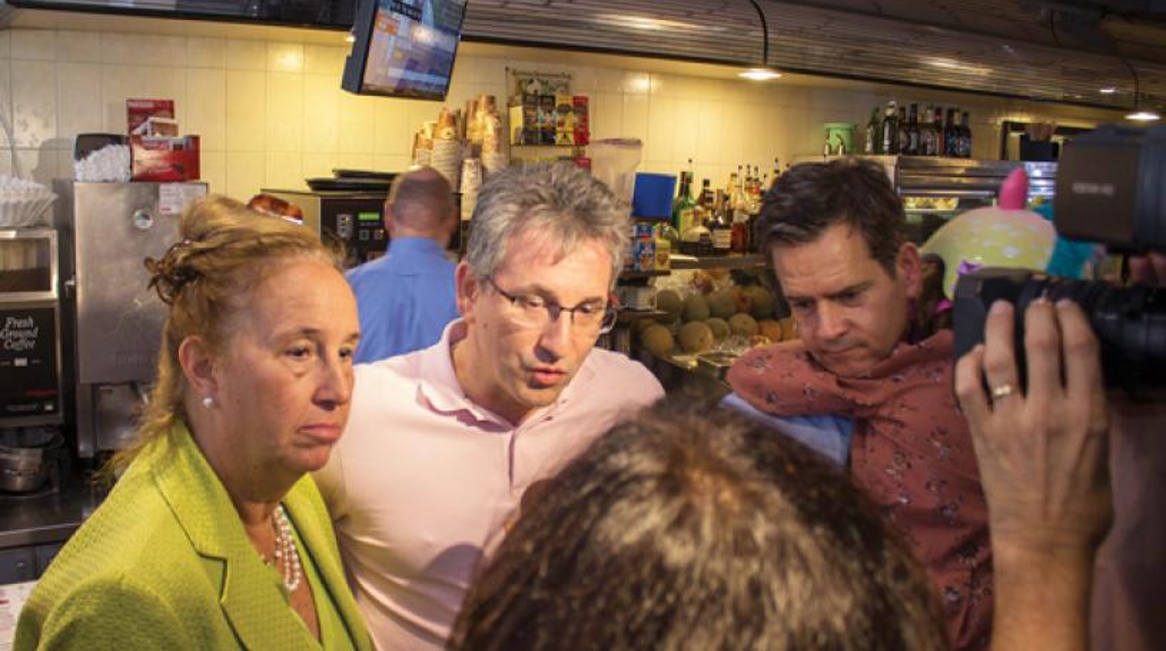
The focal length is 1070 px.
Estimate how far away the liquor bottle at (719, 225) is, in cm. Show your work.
Edge pixels: (722, 191), (719, 252)
True size ≈ 32.6 cm
Size in pixels = √((722 - 719)² + (252 - 191)²) = 61 px
Distance from the camera = focal length · true size / size in pixels = 1070 · 32.6 / 61 = 571.8 cm
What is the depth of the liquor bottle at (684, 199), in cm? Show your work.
Edge pixels: (686, 170), (684, 233)
True size ≈ 33.4 cm
Size in pixels = √((686 - 684)² + (233 - 170)²) = 63 px
Distance from the camera = focal length · true size / size in pixels = 1070 · 33.4 / 63 = 567.3 cm
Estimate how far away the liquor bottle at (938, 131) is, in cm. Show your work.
Edge pixels: (937, 106), (937, 155)
True size ≈ 30.3 cm
Size in pixels = 155 - 106 = 49 px
Distance from the camera = focal length · true size / size in pixels = 1070 · 30.3 / 49 = 661.7 cm
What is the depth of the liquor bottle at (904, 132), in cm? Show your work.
Edge pixels: (903, 107), (904, 154)
True size ≈ 29.0 cm
Size in pixels = √((904 - 903)² + (154 - 107)²) = 47 px
Distance from the camera = focal length · true size / size in pixels = 1070 · 29.0 / 47 = 660.2 cm
